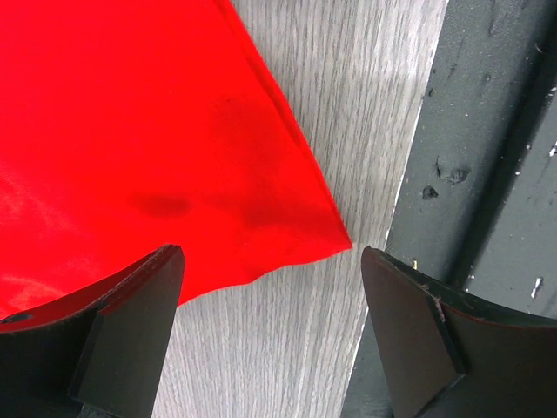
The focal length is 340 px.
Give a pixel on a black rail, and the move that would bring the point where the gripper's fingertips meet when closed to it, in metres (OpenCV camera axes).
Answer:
(487, 175), offset (0.096, -0.034, 0.001)

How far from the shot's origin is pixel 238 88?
13.1 centimetres

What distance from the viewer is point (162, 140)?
0.144 m

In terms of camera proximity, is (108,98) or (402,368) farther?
(108,98)

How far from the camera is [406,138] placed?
0.437 ft

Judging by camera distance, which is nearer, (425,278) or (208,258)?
(425,278)

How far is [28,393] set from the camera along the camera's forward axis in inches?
2.33

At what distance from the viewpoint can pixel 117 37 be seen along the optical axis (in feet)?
0.413

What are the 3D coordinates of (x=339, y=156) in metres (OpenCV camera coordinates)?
(0.025, -0.022, 0.141)

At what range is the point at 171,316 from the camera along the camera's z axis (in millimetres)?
132

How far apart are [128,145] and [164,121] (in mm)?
21

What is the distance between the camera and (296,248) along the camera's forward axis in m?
0.164

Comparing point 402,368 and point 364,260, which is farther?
point 364,260

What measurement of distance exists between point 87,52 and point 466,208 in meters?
0.176

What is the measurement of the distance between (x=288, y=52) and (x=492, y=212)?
11.1 centimetres

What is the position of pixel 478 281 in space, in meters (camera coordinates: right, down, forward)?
(0.095, 0.034, 0.162)

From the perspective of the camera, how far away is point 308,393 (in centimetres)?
22.3

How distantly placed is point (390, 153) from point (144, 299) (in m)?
0.105
